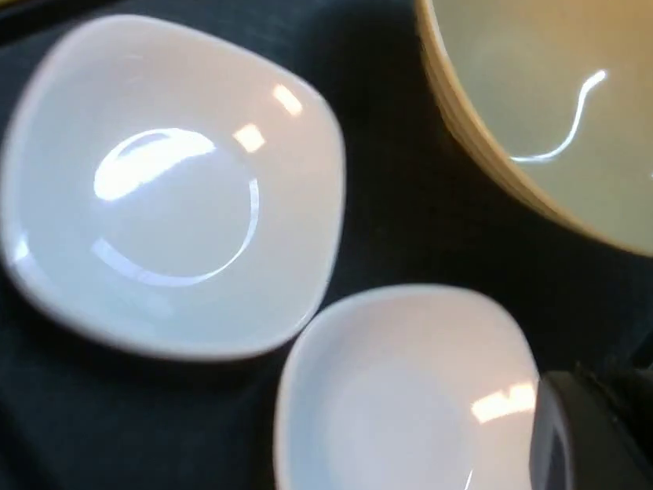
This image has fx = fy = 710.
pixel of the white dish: <394, 411>
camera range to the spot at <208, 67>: 30 centimetres.
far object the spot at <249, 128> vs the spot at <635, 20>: The spot at <635, 20>.
